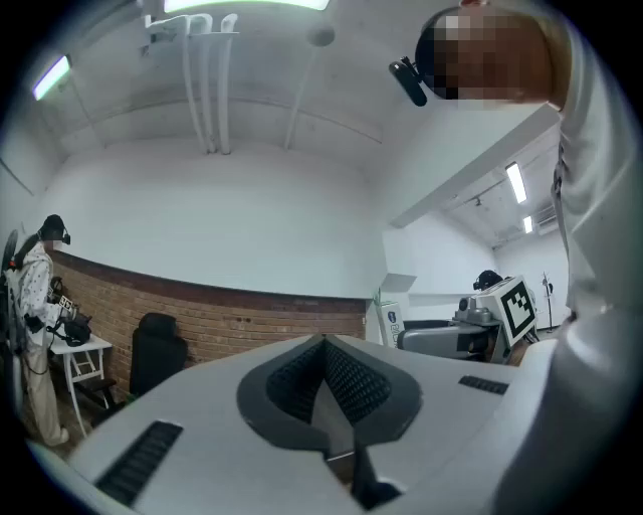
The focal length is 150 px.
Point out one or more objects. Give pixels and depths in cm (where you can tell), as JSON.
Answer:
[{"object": "brick wall", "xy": [251, 323], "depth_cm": 106.3}, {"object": "black chair", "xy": [156, 357]}, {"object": "carton", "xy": [391, 323], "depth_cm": 15.2}]

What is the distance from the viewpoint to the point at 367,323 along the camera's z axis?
1355mm

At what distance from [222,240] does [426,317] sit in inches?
91.70

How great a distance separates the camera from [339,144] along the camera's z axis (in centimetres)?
161.1

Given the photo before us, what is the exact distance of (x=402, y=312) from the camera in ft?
4.319

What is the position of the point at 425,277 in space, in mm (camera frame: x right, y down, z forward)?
(1301, 253, 1675)

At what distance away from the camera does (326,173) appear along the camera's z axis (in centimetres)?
168.5

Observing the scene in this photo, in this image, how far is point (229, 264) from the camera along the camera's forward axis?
1027 millimetres

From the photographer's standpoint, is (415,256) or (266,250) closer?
(266,250)

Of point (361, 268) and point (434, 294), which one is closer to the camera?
point (361, 268)

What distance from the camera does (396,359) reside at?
0.225 feet

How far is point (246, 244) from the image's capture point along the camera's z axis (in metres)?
1.116

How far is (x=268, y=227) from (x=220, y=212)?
44.4 centimetres

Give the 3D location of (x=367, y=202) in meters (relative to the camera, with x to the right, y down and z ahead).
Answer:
(0.554, -0.662, 1.744)

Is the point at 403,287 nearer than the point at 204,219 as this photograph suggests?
No

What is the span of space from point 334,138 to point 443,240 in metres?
2.301

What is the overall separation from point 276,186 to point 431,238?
7.359ft

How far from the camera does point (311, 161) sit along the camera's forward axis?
5.526ft
